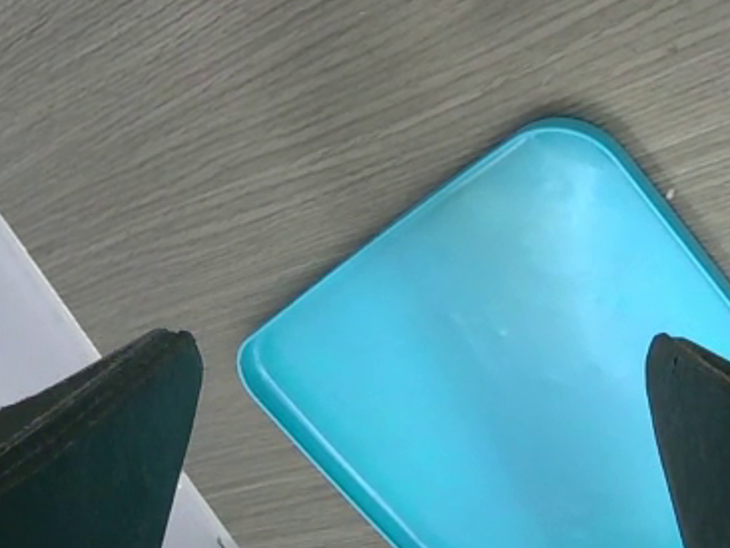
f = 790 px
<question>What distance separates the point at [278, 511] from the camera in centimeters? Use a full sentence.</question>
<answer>Looking through the camera, the point at [278, 511] is about 38.3 cm away.</answer>
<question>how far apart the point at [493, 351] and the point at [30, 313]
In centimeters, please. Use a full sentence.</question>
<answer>The straight-line distance between the point at [493, 351] and the point at [30, 313] is 23.7 cm.</answer>
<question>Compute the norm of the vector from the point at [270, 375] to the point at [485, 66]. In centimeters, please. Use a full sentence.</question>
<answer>Measured in 3D, the distance from the point at [270, 375] to the point at [485, 66] is 16.6 cm.</answer>
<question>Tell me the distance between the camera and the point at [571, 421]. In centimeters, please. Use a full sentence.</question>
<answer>The point at [571, 421] lies at roughly 28.3 cm from the camera.</answer>
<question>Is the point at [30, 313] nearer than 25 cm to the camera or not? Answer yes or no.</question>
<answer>No.</answer>
